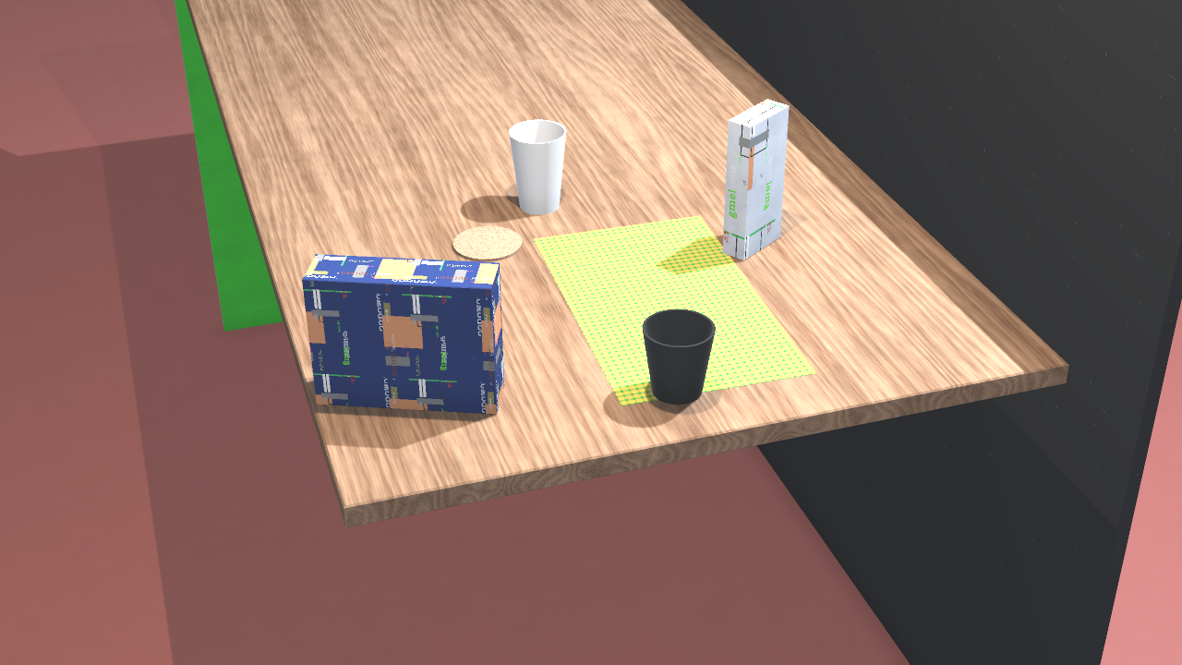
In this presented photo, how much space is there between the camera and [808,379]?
6.100 feet

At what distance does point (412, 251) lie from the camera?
2126 millimetres

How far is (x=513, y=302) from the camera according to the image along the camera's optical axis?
79.21 inches

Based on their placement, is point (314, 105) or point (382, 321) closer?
point (382, 321)

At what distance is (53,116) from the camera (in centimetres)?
470.7

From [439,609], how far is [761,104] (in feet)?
4.06

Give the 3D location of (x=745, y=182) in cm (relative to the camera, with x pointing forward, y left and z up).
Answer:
(203.9, -19.9, 19.3)

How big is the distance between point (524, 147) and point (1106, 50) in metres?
0.76

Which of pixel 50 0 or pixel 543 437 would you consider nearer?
pixel 543 437

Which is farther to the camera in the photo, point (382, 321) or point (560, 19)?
point (560, 19)

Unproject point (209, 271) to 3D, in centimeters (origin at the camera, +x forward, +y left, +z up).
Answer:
(391.5, 94.4, 15.2)

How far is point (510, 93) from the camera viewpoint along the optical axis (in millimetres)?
2574

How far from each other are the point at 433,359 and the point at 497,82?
95.2 centimetres

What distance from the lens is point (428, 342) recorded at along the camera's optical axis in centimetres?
175.8

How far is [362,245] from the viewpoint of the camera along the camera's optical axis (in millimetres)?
2142

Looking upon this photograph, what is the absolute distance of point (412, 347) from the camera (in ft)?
5.79

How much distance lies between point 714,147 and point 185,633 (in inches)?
50.69
